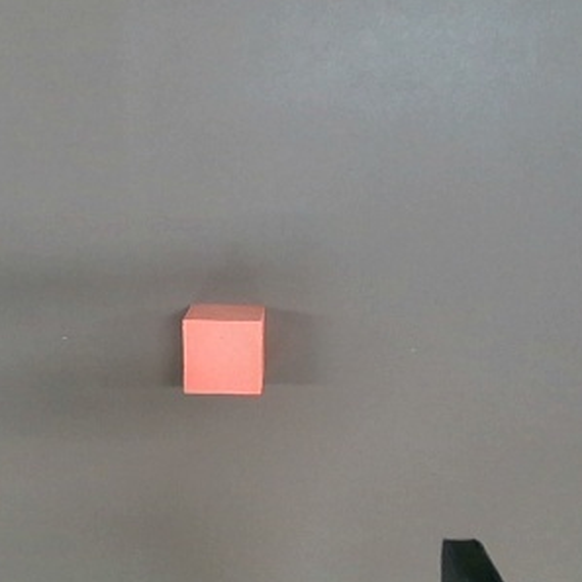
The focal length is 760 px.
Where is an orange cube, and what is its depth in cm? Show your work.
Position in the image: (222, 336)
Edge pixels: (185, 349), (263, 349)
Apparent size = 263 - 185 = 78 px
True size ≈ 6.1 cm
Depth = focal length · true size / apparent size = 760 · 6.1 / 78 = 59.4 cm
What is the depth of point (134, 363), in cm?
65.8
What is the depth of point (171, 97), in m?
0.615
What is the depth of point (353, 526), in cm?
67.9
